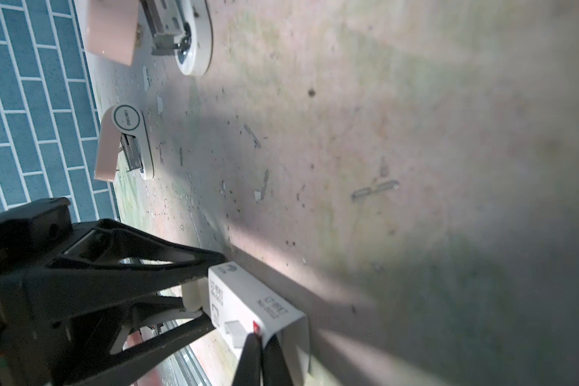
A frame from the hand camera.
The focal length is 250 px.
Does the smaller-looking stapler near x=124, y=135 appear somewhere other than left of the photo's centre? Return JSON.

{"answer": "no"}

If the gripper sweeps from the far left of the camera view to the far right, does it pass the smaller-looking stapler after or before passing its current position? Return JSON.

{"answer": "before"}

